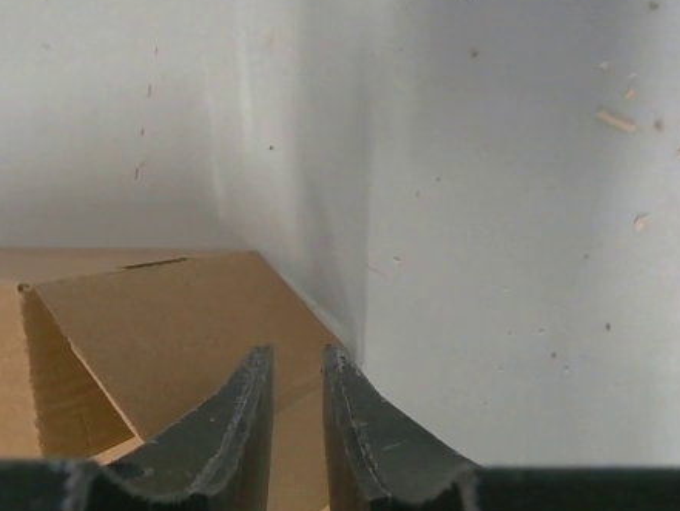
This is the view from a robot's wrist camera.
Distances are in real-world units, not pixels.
So how far is pixel (216, 323) from pixel (463, 141)? Don't use digits. Nine centimetres.
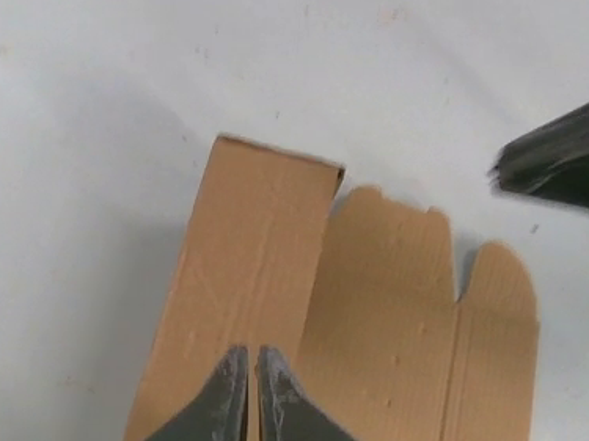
So how far is pixel (80, 324) from pixel (354, 275)? Don't use digits. Fourteen centimetres.
